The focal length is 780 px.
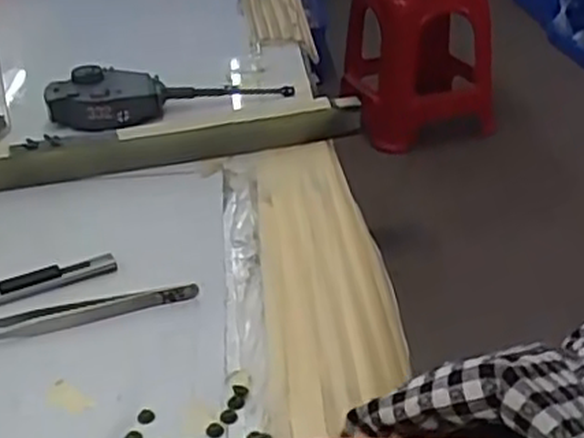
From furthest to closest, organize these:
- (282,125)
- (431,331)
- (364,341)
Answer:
(431,331)
(282,125)
(364,341)

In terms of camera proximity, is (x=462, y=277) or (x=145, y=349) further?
(x=462, y=277)

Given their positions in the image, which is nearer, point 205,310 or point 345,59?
point 205,310

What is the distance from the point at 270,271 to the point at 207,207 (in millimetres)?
99

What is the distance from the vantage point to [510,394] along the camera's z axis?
0.21 m

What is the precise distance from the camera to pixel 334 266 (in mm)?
423

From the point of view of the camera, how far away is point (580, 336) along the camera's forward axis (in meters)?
0.37

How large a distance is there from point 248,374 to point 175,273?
0.357ft

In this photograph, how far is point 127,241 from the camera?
1.551 ft

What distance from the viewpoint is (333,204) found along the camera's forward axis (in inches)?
18.58

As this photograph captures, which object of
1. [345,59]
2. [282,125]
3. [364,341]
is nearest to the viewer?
[364,341]

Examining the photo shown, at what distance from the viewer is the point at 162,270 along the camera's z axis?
0.45 metres

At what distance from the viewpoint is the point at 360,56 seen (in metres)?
2.44

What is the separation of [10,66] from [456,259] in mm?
1193

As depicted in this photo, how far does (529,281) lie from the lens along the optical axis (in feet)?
6.52

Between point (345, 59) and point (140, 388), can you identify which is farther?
point (345, 59)

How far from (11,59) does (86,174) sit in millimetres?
705

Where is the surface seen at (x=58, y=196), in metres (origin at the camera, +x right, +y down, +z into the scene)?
(-0.152, -0.015, 0.503)

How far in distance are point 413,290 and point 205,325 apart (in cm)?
146.7

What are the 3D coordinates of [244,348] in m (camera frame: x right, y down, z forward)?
(-0.023, 0.061, 0.369)

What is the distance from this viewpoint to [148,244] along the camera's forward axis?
47.5cm

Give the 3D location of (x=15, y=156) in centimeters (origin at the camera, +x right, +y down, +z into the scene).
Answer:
(-17.7, -4.0, 49.7)

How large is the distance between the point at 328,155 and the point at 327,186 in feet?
0.19
